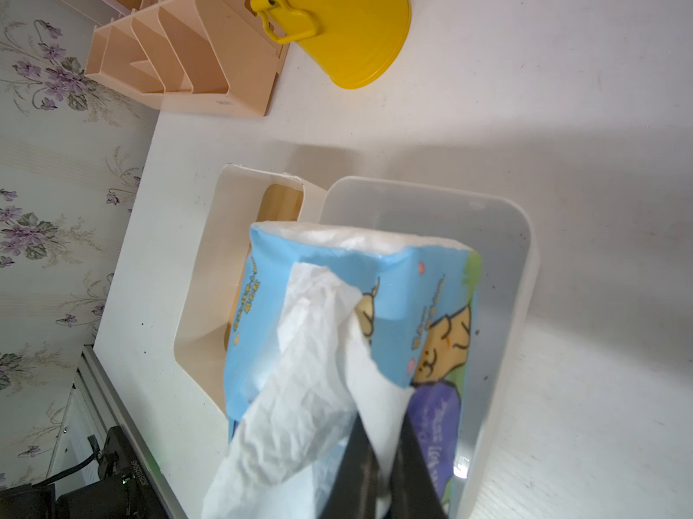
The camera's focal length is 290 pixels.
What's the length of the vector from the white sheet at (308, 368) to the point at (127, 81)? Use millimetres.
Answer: approximately 529 mm
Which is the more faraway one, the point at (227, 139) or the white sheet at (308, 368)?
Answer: the point at (227, 139)
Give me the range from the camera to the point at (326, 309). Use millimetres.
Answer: approximately 84 mm
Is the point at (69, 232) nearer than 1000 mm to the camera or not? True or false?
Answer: true
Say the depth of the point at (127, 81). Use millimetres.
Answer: approximately 439 mm
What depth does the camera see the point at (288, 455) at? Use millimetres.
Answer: approximately 85 mm
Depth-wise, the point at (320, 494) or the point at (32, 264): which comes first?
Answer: the point at (320, 494)
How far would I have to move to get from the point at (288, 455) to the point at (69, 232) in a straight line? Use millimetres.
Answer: approximately 639 mm
